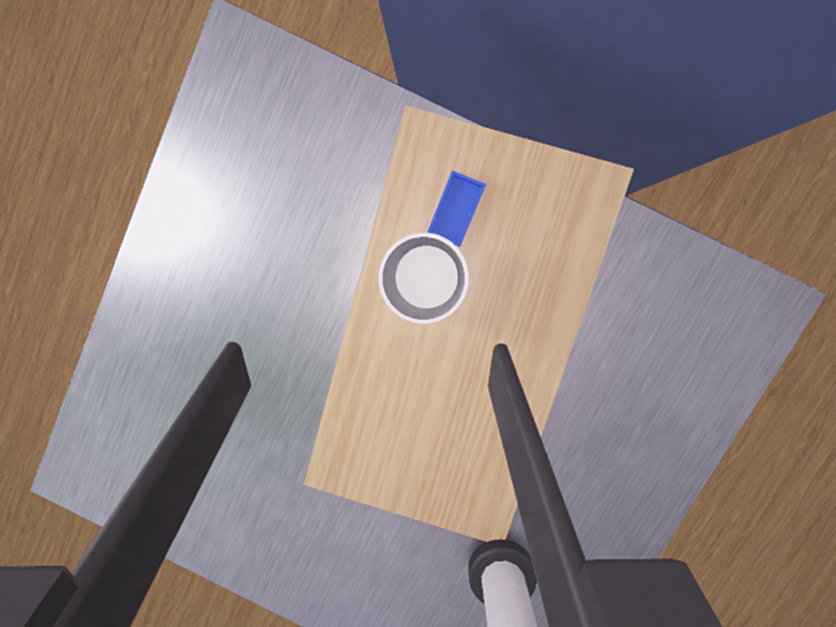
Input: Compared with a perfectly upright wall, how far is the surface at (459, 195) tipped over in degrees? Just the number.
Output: 90
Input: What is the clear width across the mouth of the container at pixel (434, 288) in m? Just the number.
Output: 0.087
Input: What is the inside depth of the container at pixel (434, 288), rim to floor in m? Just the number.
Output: 0.085
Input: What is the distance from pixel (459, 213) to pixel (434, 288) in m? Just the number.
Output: 0.097
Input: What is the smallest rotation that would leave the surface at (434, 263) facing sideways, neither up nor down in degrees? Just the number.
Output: 90
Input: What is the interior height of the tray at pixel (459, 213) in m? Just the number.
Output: 0.008
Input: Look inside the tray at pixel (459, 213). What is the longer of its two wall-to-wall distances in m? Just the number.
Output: 0.072
